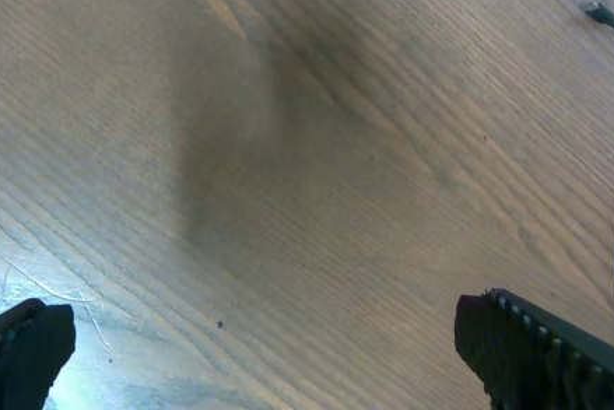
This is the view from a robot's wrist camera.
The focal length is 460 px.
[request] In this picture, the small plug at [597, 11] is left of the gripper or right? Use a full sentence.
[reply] To line up with the small plug at [597, 11], the gripper must shift right.
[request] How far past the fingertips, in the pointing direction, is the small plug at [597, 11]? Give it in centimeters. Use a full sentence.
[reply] Projected onto the approach axis, the distance from the fingertips to the small plug at [597, 11] comes to 32.5 centimeters.
